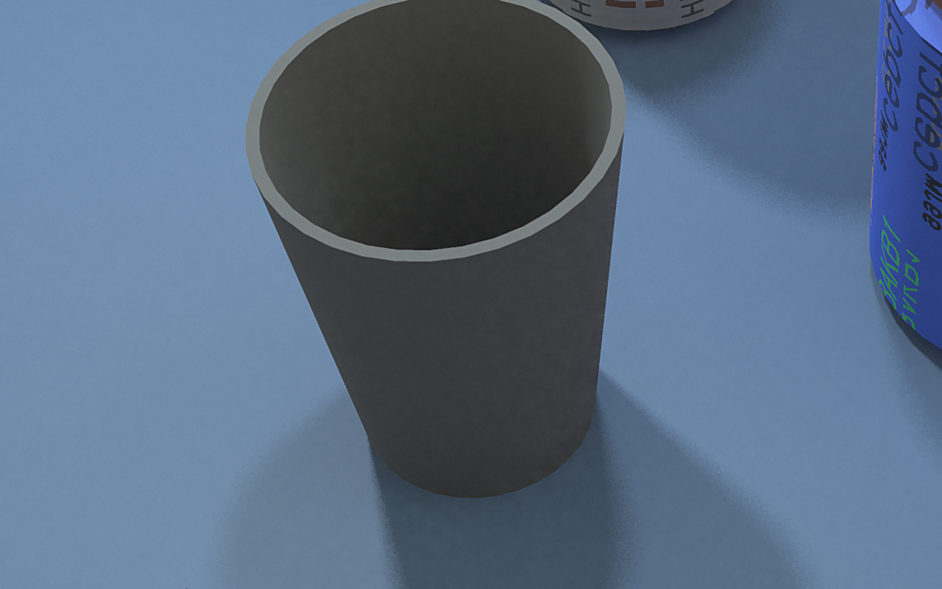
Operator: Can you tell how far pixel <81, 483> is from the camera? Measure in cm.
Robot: Around 56.9cm.
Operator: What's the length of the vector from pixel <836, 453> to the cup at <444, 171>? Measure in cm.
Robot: About 11.5cm, straight-line.
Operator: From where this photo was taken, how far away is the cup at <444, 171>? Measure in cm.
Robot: The camera is 55.5cm from the cup at <444, 171>.
